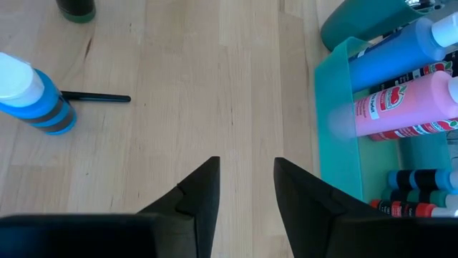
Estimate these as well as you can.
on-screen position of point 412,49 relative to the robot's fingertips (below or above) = above
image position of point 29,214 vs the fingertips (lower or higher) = lower
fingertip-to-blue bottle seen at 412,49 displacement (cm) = right by 18.1; up by 4.8; forward by 15.7
